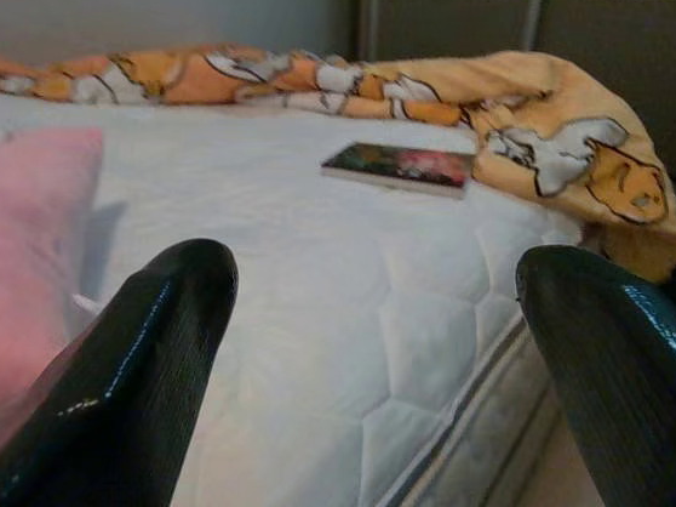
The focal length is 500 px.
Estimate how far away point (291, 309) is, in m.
0.453
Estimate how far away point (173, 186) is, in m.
0.683
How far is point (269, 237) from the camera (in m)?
0.563
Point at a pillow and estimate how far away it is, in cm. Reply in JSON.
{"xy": [21, 192], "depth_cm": 37.6}
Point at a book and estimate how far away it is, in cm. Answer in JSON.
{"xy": [405, 167], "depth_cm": 71.0}
